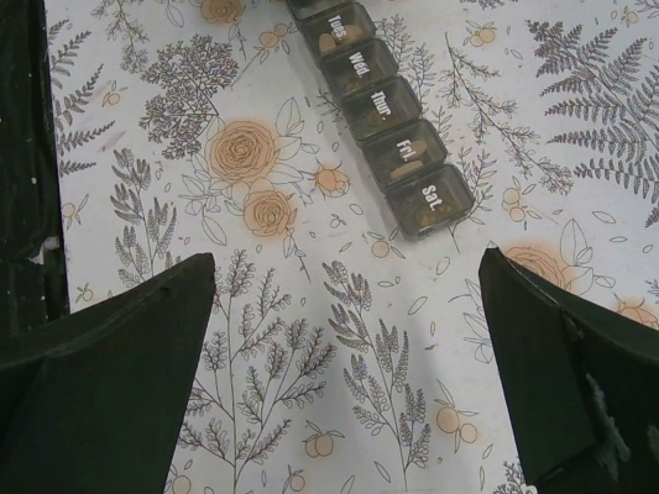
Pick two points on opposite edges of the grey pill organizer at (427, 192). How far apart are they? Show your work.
Real span ≈ 3.8 cm
Edges: (345, 117), (407, 84)
Apparent span = √((407 - 345)² + (117 - 84)²) = 70 px
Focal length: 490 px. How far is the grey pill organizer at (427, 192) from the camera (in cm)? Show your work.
Depth = focal length · real span / apparent span = 490 · 3.8 / 70 = 26.6 cm
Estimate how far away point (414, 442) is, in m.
0.228
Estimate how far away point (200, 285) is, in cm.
13.7
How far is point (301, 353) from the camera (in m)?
0.243
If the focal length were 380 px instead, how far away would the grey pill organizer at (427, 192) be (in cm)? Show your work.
Depth = focal length · real span / apparent span = 380 · 3.8 / 70 = 20.6 cm
